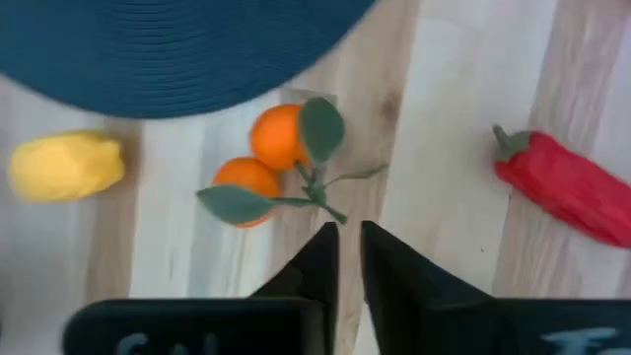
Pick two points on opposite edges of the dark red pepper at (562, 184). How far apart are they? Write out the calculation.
Physical size ≈ 4.0 cm
Edges: (546, 212), (581, 156)
Size in the image = √((581 − 546)² + (212 − 156)²) = 66 px
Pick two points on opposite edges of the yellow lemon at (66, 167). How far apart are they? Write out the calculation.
Physical size ≈ 4.1 cm
Edges: (62, 133), (71, 200)
Size in the image = √((71 − 62)² + (200 − 133)²) = 68 px
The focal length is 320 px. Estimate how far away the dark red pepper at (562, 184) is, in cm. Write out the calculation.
Depth = focal length × physical size ÷ size in the image = 320 × 4.0 ÷ 66 = 19.4 cm
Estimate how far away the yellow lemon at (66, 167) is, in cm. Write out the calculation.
Depth = focal length × physical size ÷ size in the image = 320 × 4.1 ÷ 68 = 19.3 cm
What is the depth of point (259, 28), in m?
0.211
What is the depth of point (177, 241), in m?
0.234
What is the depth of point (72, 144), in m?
0.186
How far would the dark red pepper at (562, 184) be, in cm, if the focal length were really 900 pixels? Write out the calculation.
Depth = focal length × physical size ÷ size in the image = 900 × 4.0 ÷ 66 = 54.5 cm
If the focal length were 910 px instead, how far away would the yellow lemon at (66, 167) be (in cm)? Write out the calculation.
Depth = focal length × physical size ÷ size in the image = 910 × 4.1 ÷ 68 = 54.9 cm
